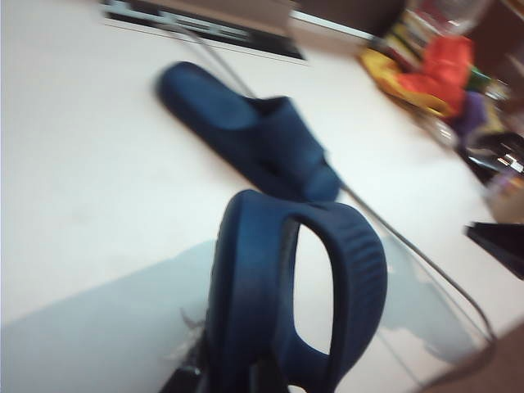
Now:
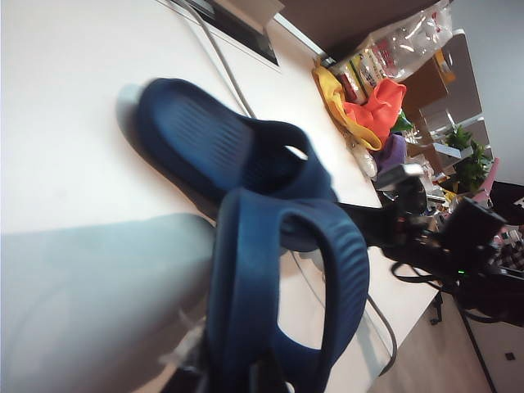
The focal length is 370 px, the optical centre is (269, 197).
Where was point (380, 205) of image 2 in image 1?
[472, 175]
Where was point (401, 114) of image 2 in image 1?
[473, 69]
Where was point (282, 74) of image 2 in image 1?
[313, 66]
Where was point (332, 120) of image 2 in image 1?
[387, 97]
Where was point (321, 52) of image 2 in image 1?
[366, 35]
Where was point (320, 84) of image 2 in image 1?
[365, 65]
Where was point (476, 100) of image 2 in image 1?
out of view
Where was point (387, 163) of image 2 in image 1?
[468, 126]
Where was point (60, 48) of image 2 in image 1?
[60, 89]
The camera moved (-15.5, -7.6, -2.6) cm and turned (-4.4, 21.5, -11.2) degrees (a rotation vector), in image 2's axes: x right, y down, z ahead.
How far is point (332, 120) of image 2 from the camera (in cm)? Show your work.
Same point in image 1: (387, 97)
Lens distortion: small
With the camera's turn undone = (387, 97) rotated by (4.4, -21.5, 11.2) degrees = (265, 83)
Shift in x = 265 - 332 = -67 px
Pixels from centre = 265 - 269 = -4 px
Depth = (focal length * move right - pixels from centre * move ahead) / shift = (370 * (-15.5) - (-4) * (-2.6)) / (-67) = (-5735 - 10.4) / (-67) = -5745.4 / (-67) = 85.8 cm
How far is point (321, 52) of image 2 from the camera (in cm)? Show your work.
Same point in image 1: (366, 35)
Lens distortion: small
With the camera's turn undone = (366, 35) rotated by (4.4, -21.5, 11.2) degrees = (259, 16)
Shift in x = 259 - 321 = -62 px
Pixels from centre = 259 - 269 = -10 px
Depth = (focal length * move right - pixels from centre * move ahead) / shift = (370 * (-15.5) - (-10) * (-2.6)) / (-62) = (-5735 - 26) / (-62) = -5761 / (-62) = 92.9 cm
